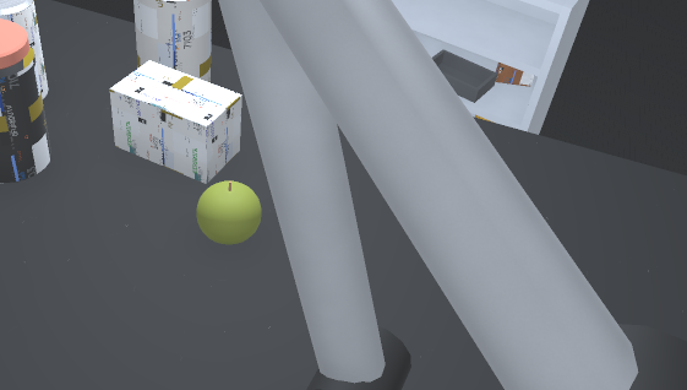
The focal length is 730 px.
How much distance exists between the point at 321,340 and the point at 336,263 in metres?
0.062

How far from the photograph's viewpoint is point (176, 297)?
635mm

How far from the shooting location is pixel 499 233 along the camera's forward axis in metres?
0.234

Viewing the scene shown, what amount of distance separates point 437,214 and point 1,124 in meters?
0.550

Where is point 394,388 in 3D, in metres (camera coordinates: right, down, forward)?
(0.033, 0.124, 0.469)

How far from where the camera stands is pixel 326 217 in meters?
0.383

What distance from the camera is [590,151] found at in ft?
2.896

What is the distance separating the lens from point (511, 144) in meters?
0.873

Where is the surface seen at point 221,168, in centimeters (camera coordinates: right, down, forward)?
(-13.0, -2.8, 76.8)

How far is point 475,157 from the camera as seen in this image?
244 mm

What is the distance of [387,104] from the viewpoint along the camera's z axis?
0.250m

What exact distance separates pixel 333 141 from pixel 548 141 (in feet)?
1.896

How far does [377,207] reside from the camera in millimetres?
757
